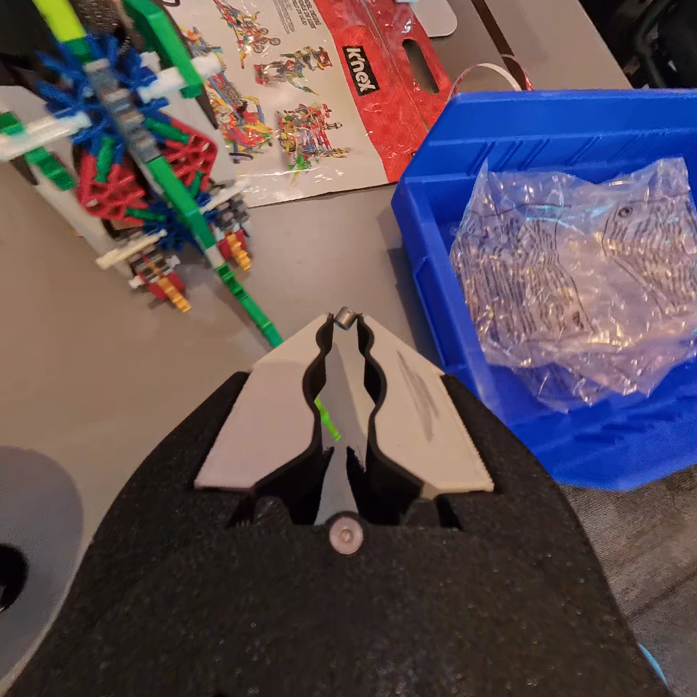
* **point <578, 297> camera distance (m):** 0.209
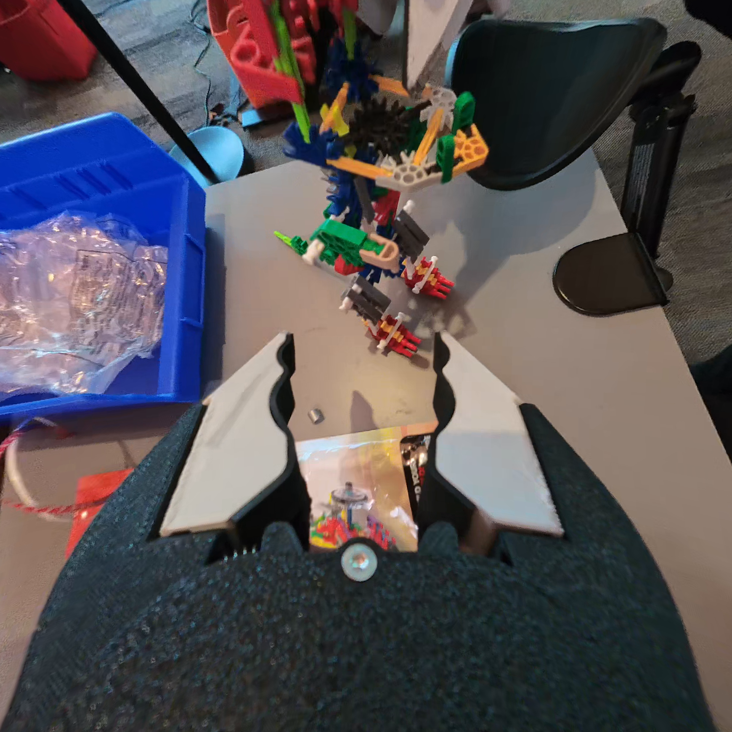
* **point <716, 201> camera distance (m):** 0.932
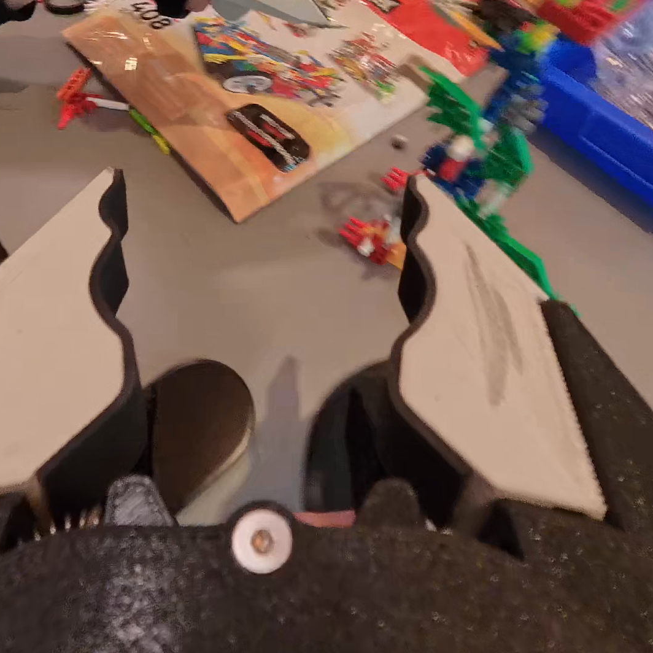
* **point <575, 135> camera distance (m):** 0.355
